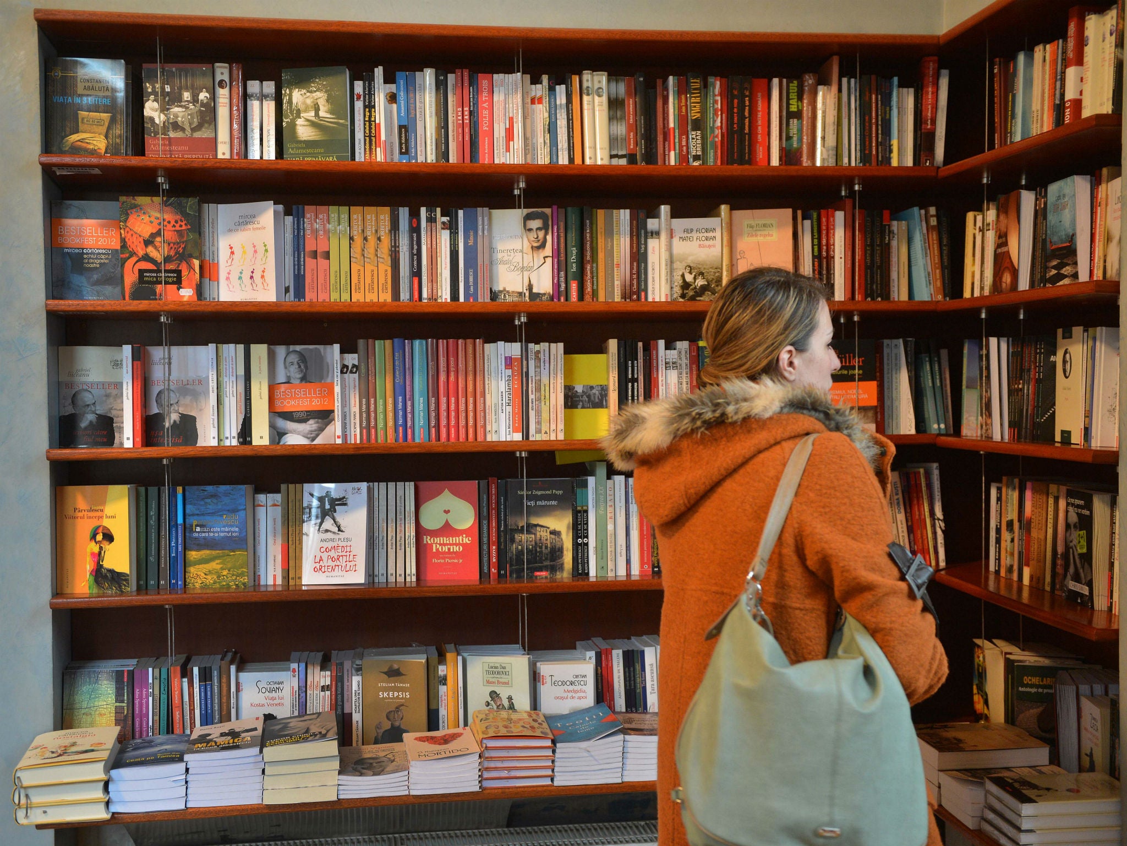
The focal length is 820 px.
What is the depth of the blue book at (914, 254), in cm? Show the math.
Opposite edges: (905, 210), (921, 300)
Real size ≈ 26.6 cm
Apparent size = √((921 - 905)² + (300 - 210)²) = 91 px
Depth = focal length × real size / apparent size = 820 × 26.6 / 91 = 239.7 cm
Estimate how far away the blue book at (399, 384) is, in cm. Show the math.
Opposite edges: (399, 338), (400, 442)
Real size ≈ 28.7 cm
Apparent size = √((400 - 399)² + (442 - 338)²) = 104 px
Depth = focal length × real size / apparent size = 820 × 28.7 / 104 = 226.3 cm
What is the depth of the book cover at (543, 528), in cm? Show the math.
Opposite edges: (539, 479), (539, 578)
Real size ≈ 28.0 cm
Apparent size = 578 - 479 = 99 px
Depth = focal length × real size / apparent size = 820 × 28.0 / 99 = 231.9 cm
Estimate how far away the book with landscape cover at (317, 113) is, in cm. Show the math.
Opposite edges: (318, 67), (318, 160)
Real size ≈ 25.0 cm
Apparent size = 160 - 67 = 93 px
Depth = focal length × real size / apparent size = 820 × 25.0 / 93 = 220.4 cm
